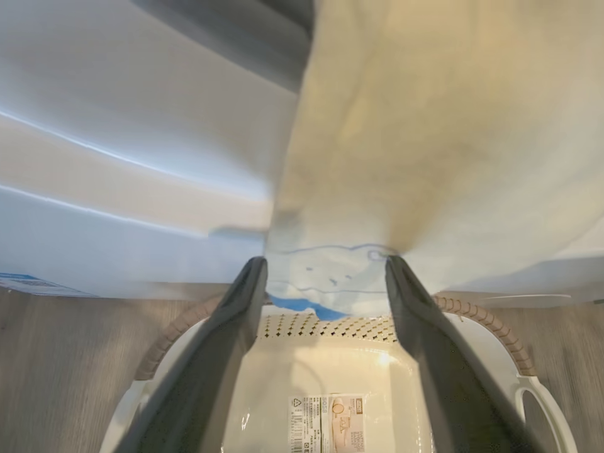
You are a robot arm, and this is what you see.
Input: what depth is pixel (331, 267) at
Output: 0.122 m
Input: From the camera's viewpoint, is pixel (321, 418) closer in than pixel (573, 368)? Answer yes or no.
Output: yes
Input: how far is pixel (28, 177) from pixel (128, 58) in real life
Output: 0.056 m
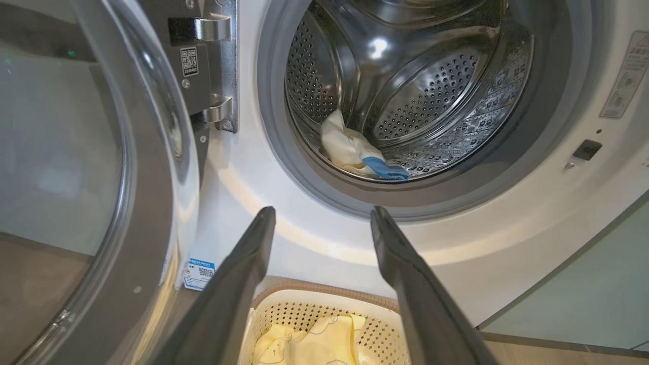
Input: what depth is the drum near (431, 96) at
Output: 0.582 m
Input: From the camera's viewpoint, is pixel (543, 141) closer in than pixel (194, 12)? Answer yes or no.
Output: no
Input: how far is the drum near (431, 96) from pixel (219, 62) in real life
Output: 0.500 m
